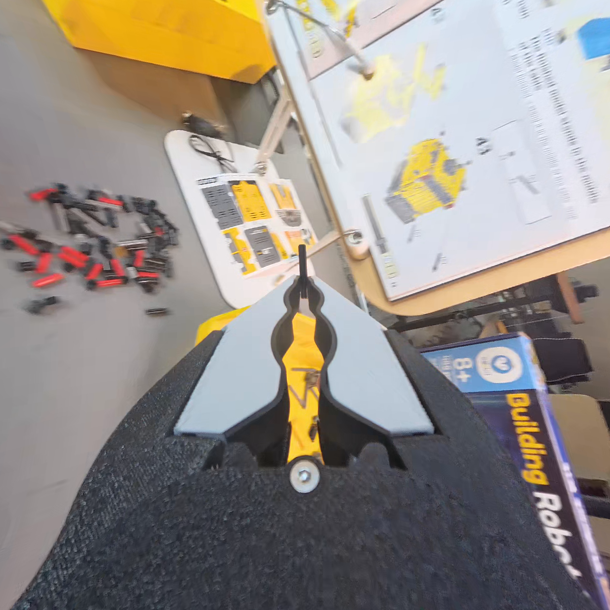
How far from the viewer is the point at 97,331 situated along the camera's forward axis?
210 mm

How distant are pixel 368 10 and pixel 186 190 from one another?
0.223m

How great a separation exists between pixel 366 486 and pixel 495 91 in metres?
0.256

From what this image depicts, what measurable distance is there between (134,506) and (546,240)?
0.831 ft

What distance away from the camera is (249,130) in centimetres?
40.7

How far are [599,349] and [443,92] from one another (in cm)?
385.9

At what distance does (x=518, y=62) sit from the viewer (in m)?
0.179

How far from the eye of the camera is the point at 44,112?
224 mm

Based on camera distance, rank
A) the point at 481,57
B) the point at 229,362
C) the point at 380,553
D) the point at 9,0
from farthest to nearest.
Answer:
the point at 9,0 → the point at 481,57 → the point at 229,362 → the point at 380,553

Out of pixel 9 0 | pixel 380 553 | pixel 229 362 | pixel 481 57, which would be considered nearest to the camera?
pixel 380 553

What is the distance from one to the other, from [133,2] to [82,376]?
0.321 meters

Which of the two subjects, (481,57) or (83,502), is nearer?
(83,502)

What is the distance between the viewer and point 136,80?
0.293 meters

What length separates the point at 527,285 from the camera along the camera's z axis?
1.357m

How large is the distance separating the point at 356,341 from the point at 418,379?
23mm

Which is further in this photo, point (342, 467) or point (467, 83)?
point (342, 467)

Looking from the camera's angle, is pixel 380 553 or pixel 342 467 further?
pixel 342 467

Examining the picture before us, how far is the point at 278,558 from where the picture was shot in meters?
0.042

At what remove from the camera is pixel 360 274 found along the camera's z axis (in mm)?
226

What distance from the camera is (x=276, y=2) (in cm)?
20.4

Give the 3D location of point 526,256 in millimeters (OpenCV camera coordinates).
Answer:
(159, -35, 189)

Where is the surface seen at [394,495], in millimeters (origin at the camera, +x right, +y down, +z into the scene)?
(17, 35, 49)

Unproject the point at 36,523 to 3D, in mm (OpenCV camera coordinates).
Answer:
(-163, 133, 163)
